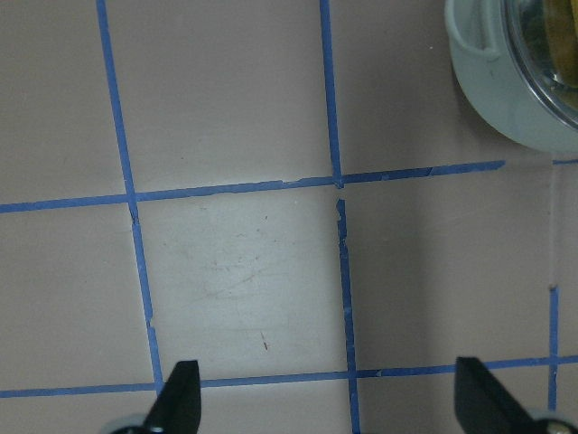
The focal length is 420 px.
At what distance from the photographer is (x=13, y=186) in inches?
18.87

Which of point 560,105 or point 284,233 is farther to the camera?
point 284,233

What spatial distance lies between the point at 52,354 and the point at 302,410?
313 millimetres

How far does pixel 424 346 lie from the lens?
0.497m

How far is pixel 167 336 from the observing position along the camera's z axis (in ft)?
1.658

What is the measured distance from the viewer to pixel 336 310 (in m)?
0.493

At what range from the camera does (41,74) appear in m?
0.454

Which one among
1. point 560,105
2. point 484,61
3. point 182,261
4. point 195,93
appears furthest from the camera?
point 182,261

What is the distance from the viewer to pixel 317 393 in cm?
51.2

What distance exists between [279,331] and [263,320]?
0.076 feet

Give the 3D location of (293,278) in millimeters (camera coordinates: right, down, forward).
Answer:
(-3, 72, 487)

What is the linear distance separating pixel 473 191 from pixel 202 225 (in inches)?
11.96

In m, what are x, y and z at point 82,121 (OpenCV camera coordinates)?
(-0.235, -0.103, 0.463)

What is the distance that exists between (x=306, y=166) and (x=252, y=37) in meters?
0.146

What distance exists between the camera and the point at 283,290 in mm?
490

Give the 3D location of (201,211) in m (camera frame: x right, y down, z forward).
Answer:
(-0.107, -0.005, 0.477)

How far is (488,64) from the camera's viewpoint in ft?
1.171

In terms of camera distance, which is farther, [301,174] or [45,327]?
[45,327]

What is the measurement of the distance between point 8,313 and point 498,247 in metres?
0.580

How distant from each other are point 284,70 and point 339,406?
396mm

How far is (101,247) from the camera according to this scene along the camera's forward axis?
489 mm

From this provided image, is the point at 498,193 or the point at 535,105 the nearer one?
the point at 535,105

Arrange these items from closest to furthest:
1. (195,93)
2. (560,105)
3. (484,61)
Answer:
(560,105) → (484,61) → (195,93)
